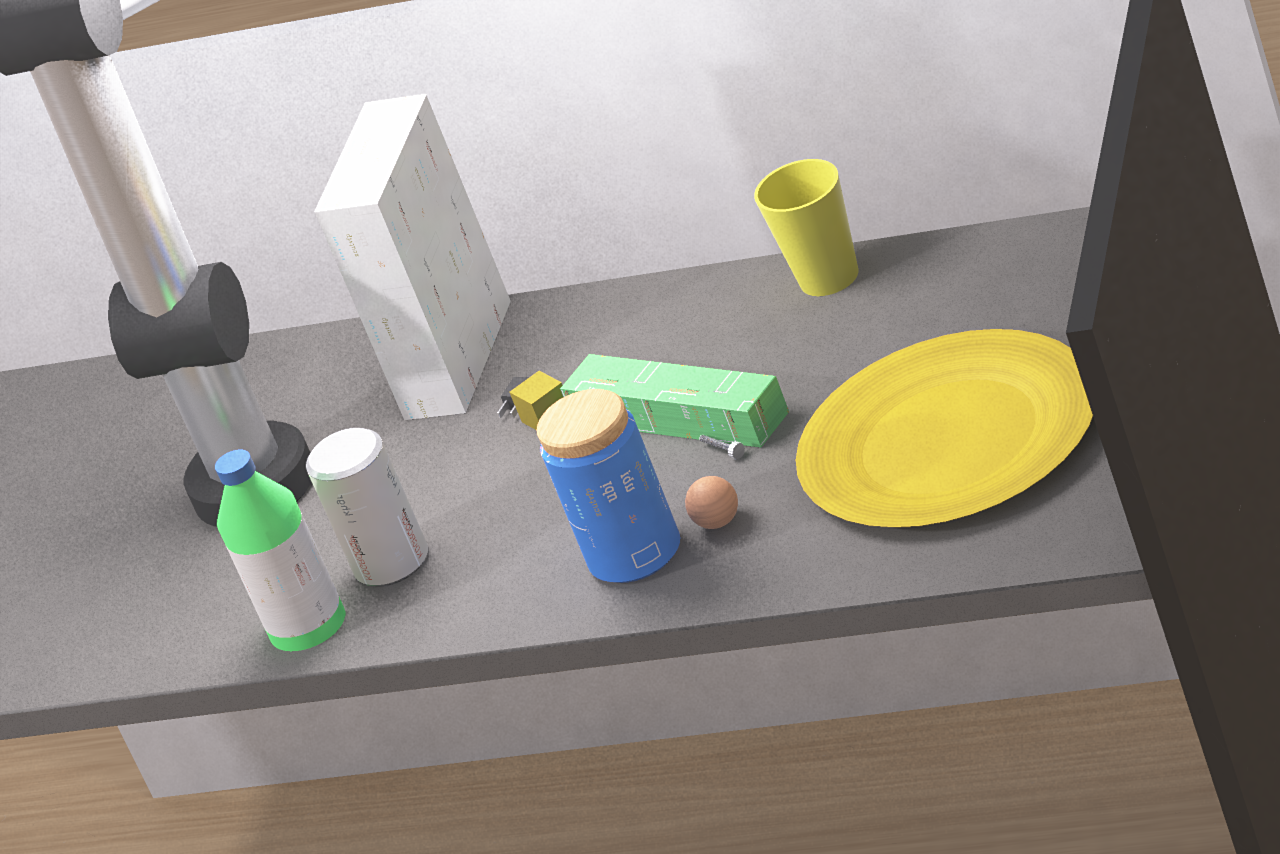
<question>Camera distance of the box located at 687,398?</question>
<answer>I'd estimate 3.9 m.</answer>
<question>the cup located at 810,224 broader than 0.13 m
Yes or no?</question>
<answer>No.</answer>
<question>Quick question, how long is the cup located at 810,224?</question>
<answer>It measures roughly 0.1 m.</answer>
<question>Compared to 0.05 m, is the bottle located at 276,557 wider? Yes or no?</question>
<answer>Yes.</answer>
